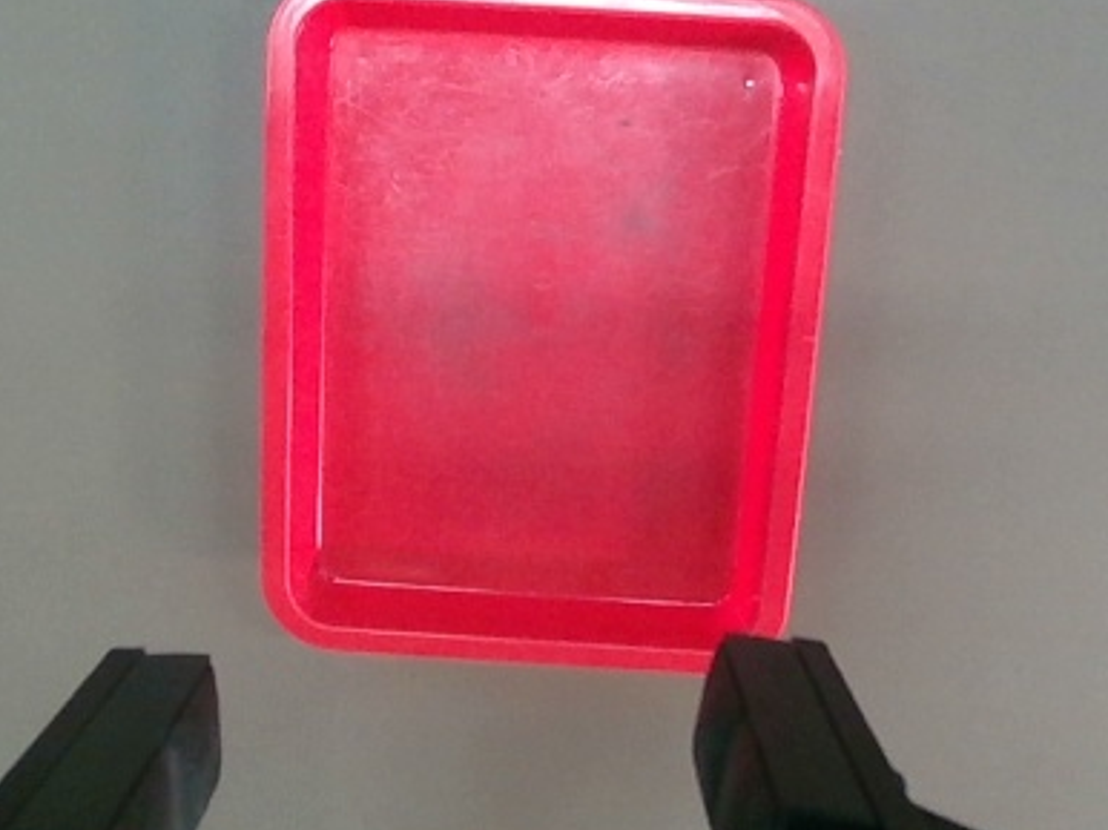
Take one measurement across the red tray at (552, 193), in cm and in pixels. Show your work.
Real size ~ 26.3 cm
Edge pixels: (266, 307), (816, 337)
Apparent size = sqrt((816 - 266)**2 + (337 - 307)**2) = 551 px
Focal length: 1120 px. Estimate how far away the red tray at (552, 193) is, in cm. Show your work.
Distance = focal length * real size / apparent size = 1120 * 26.3 / 551 = 53.5 cm
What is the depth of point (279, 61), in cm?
51.2
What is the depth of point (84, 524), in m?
0.586
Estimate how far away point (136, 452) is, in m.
0.577
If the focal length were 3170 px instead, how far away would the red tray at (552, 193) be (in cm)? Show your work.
Distance = focal length * real size / apparent size = 3170 * 26.3 / 551 = 151.3 cm
